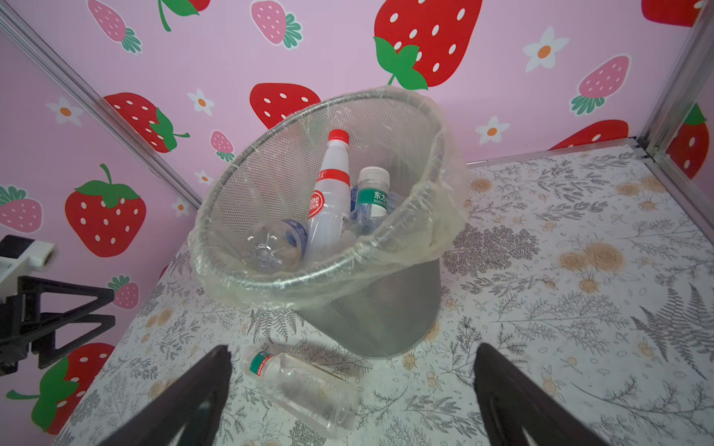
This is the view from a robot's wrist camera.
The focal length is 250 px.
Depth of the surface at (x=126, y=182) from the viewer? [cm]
Around 71.1 cm
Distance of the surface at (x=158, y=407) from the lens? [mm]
Around 65 mm
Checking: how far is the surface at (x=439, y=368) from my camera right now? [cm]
Around 36.0 cm
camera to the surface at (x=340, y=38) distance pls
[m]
Around 0.471 m
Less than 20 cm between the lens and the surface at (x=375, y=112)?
No
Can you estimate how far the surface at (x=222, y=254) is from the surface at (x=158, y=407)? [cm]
Around 17.7 cm
